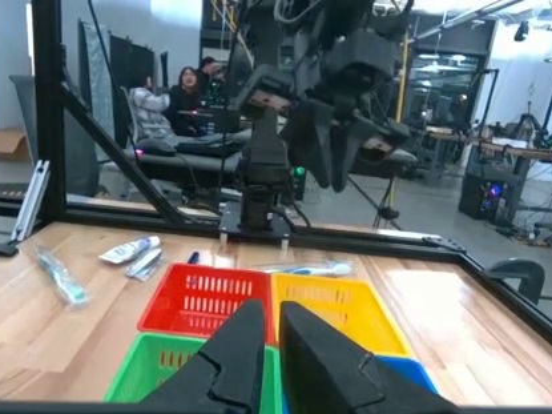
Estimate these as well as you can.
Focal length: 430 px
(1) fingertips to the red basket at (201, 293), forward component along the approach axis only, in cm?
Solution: 34
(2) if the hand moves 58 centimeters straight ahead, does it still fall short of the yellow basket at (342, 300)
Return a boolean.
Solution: False
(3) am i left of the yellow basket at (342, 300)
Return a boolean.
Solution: True
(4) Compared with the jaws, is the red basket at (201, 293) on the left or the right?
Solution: left
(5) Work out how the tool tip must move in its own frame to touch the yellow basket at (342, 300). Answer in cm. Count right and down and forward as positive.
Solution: (11, 18, 34)
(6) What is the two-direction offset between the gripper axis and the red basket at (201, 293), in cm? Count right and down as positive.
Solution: (-5, 17)
